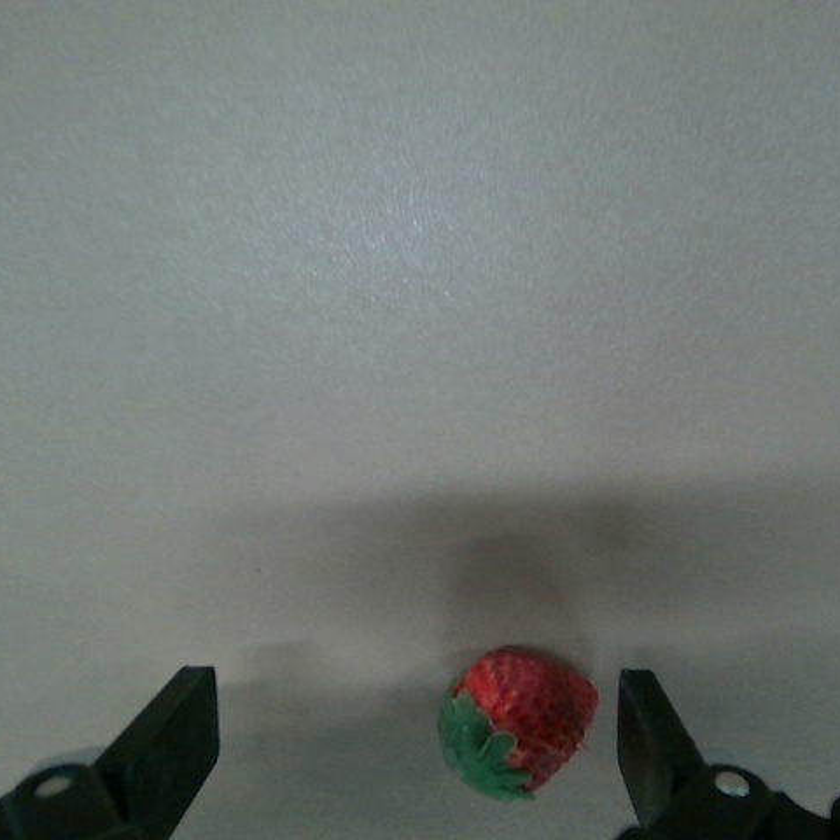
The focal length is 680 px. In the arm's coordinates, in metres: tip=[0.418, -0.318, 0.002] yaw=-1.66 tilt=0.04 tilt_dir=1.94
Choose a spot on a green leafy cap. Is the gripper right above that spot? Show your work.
Green leafy cap: pixel (473, 742)
Spot straight below the gripper: (422, 668)
Offset right in the picture ≈ 0.013 m
Offset up in the picture ≈ -0.008 m
Picture right, in the arm's axes = (cos(yaw), sin(yaw)) = (cos(-1.66), sin(-1.66)) = (-0.089, -0.996)
Picture up, in the arm's axes = (-sin(yaw), cos(yaw)) = (0.996, -0.089)
Move = offset right * picture right + offset up * picture up = 0.013 * (-0.089, -0.996) + (-0.008) * (0.996, -0.089) = (-0.009, -0.012) m
New position = tip + move = (0.418, -0.318) + (-0.009, -0.012) = (0.409, -0.330) m
Length of the move = sqrt((-0.009)^2 + (-0.012)^2) = 0.015 m
Lined up (within 0.02 m)? 0.015 < 0.02, so yes
